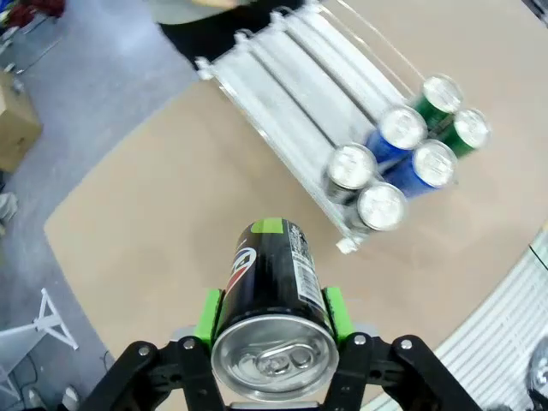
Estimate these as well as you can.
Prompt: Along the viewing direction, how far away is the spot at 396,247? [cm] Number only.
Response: 43.3

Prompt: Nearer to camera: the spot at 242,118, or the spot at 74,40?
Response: spot at 242,118

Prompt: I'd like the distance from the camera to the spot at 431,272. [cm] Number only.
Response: 42.4

